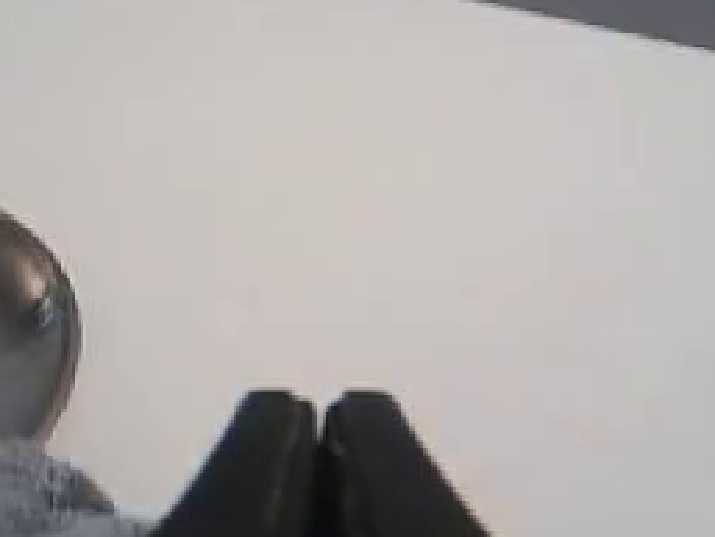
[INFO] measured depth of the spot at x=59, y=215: 0.520 m.
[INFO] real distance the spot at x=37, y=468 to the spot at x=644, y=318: 0.225 m.
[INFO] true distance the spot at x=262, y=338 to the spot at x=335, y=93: 0.191 m.
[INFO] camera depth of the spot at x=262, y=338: 0.462 m.
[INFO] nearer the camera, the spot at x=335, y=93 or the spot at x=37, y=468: The spot at x=37, y=468.
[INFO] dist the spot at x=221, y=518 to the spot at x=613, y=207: 0.472 m.
